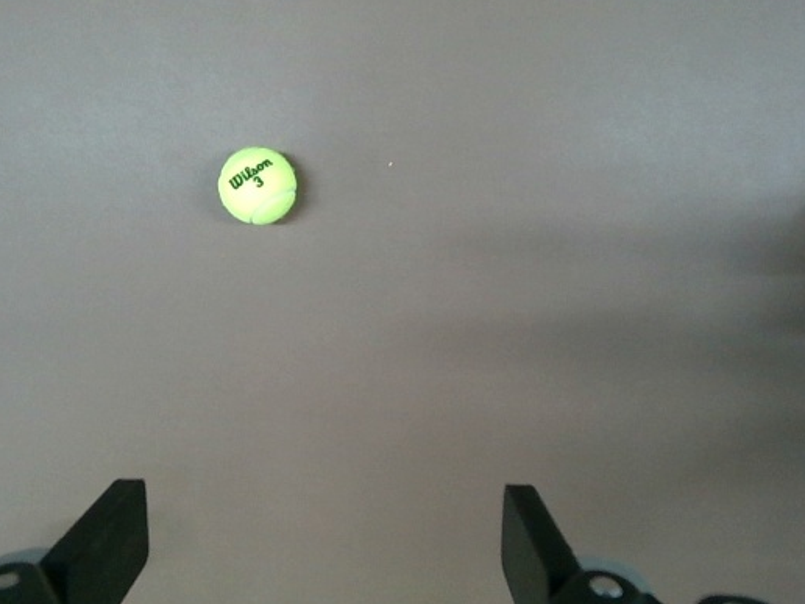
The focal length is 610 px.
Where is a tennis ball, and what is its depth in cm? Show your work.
Position in the image: (256, 184)
Edge pixels: (219, 185), (295, 185)
Span in the image = 295 − 219 = 76 px
Real span ≈ 6.6 cm
Distance = focal length × real span / span in the image = 610 × 6.6 / 76 = 53.0 cm
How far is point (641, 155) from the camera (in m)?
0.569
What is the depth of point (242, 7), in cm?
54.5
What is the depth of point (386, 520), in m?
0.636
